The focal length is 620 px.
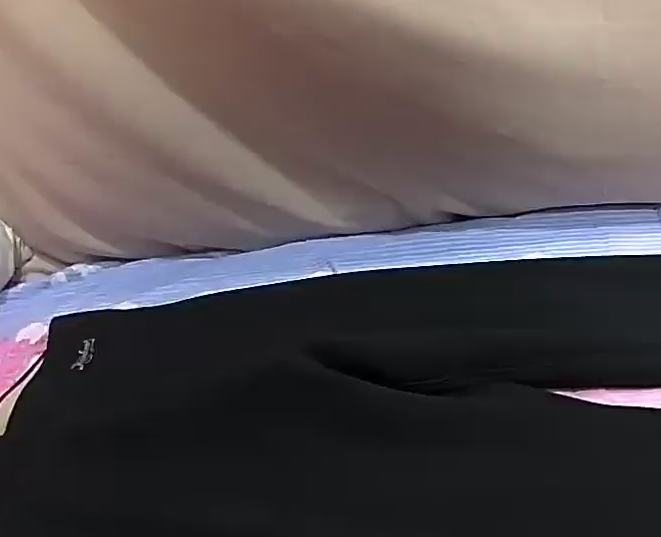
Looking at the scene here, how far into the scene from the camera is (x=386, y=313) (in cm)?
45.0

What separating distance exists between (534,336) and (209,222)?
363 millimetres

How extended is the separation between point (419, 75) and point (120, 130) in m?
0.278

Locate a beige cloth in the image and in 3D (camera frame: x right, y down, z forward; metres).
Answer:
[386,18], at (0.037, -0.191, 0.438)

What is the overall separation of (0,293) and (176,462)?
0.484 metres

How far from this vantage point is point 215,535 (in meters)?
0.286

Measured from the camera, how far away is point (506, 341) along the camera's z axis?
1.194 ft

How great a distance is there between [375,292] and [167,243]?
26.9 centimetres

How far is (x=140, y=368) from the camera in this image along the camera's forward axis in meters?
0.454

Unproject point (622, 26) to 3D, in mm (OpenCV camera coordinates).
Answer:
(212, -201, 415)

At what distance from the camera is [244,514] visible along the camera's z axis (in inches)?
11.61

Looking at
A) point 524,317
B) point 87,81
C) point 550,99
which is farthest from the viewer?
point 87,81

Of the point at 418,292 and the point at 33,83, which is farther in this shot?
the point at 33,83

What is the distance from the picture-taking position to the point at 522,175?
0.532 m

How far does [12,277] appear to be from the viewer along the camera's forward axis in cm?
70.1

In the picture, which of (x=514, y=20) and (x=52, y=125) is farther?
(x=52, y=125)

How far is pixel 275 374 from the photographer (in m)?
0.362

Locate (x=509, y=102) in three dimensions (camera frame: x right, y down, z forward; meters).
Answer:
(0.137, -0.139, 0.470)
